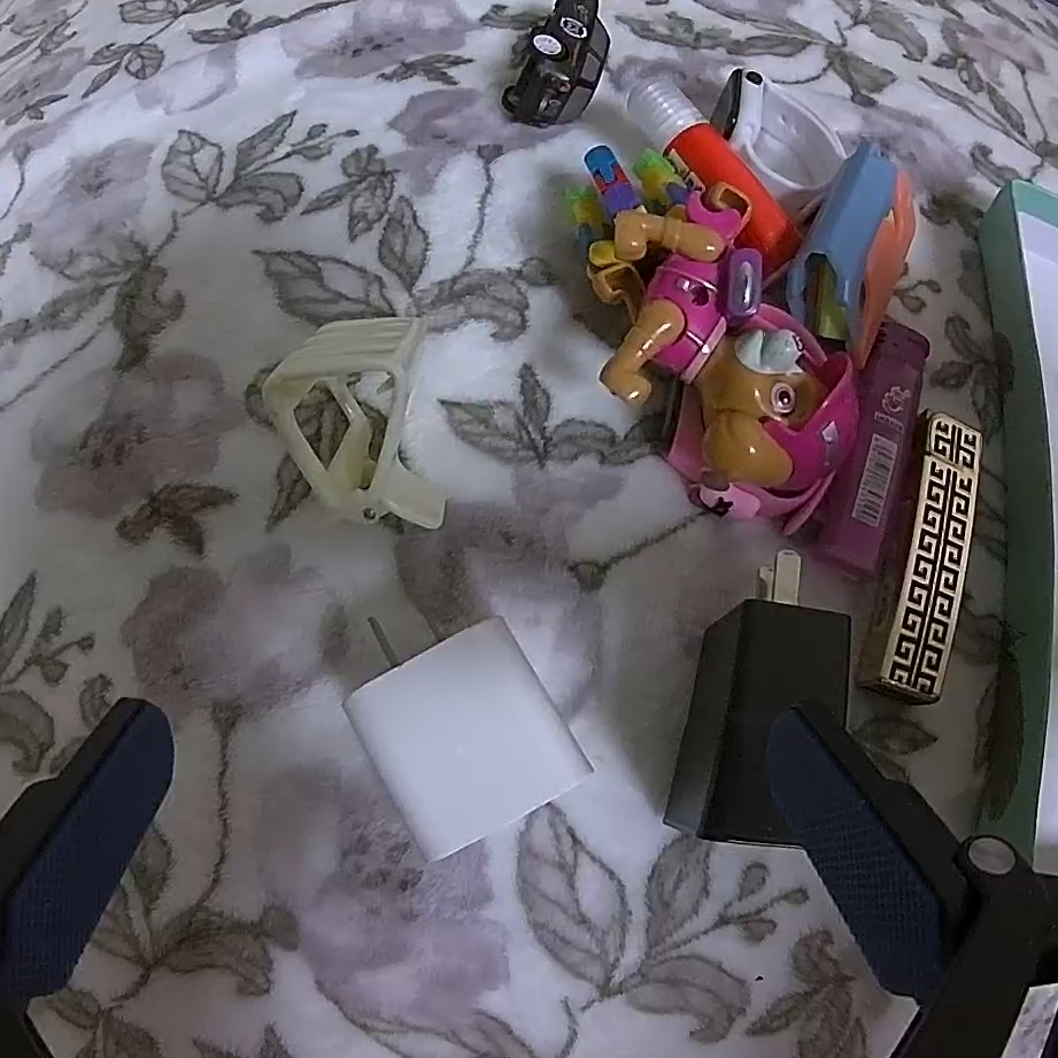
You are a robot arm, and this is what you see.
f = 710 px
Picture a shutter sliding up over the image from the bottom. Which gets covered first: the white charger block seen at (465, 738) or the black toy car?
the white charger block

Which has less clearance from the photo's top edge, the white charger block seen at (465, 738) or the black toy car?
the black toy car

